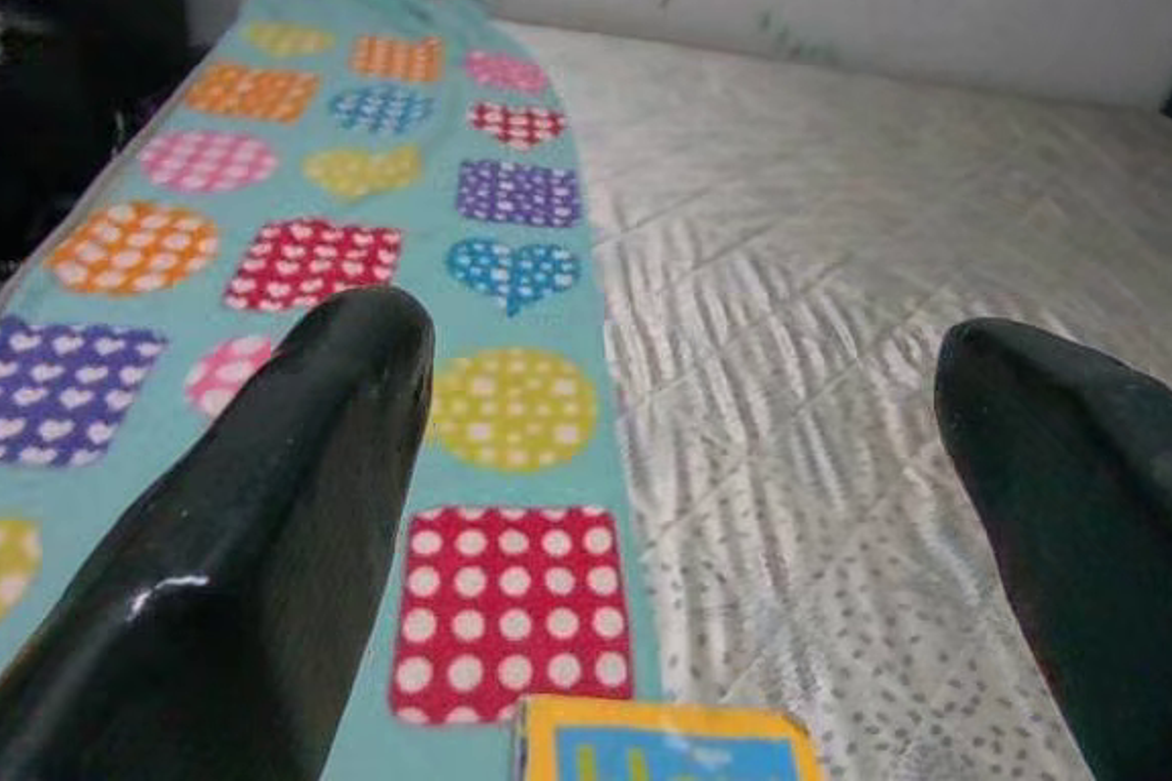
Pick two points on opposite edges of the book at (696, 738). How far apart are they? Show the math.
Physical span ~ 15.7 cm
Opposite edges: (521, 738), (810, 738)
Span in the image = 810 - 521 = 289 px
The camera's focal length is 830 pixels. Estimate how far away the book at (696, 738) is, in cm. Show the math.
Depth = focal length * physical span / span in the image = 830 * 15.7 / 289 = 45.1 cm
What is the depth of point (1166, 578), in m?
0.063
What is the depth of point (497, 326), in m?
0.688
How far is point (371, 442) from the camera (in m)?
0.079
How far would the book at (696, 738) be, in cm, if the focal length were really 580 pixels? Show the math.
Depth = focal length * physical span / span in the image = 580 * 15.7 / 289 = 31.5 cm
